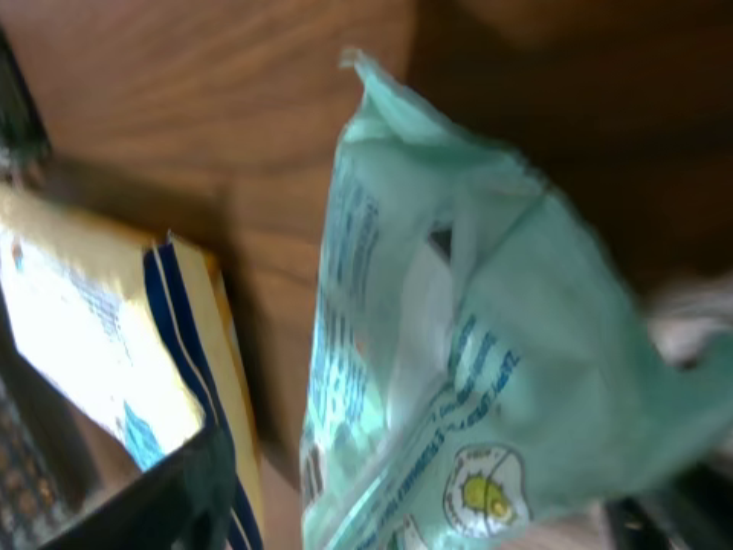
Say the depth of the point at column 193, row 57. (in mm) Just the number. Answer: 143
how far between the point at column 115, row 83 and the point at column 376, row 312
(in mm) Just the number. Answer: 157
The point at column 376, row 312 — depth? (in mm) Just the number. Answer: 85
Could you estimate how far the point at column 246, row 312 is from the camera? (in mm) Just the number. Answer: 180
